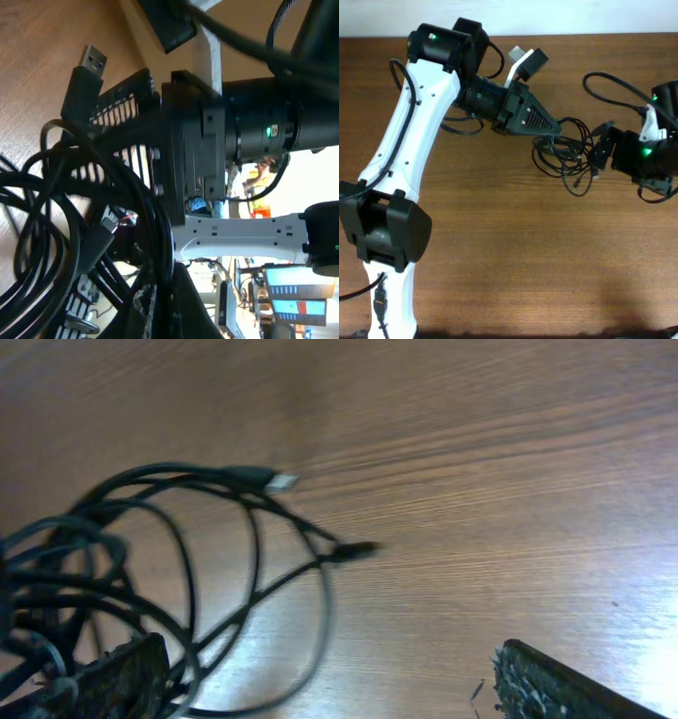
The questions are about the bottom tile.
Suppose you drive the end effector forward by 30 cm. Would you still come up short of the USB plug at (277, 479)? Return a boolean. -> false
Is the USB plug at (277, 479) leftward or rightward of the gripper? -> The USB plug at (277, 479)? left.
